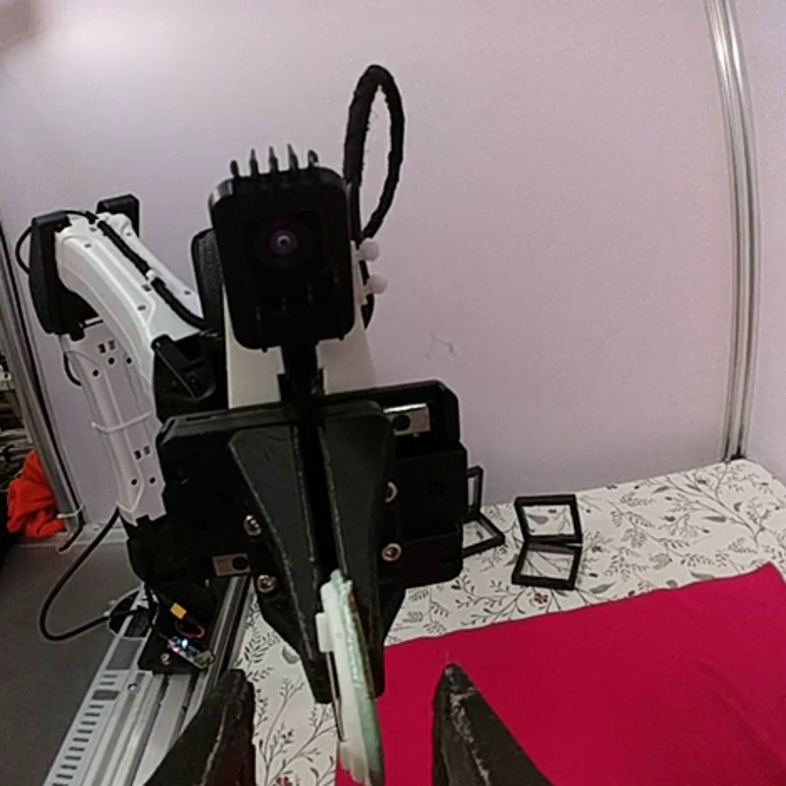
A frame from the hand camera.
1. Find the distance between the disc at (336,626) and the camera.
A) 10 cm
B) 2 cm
C) 5 cm
A
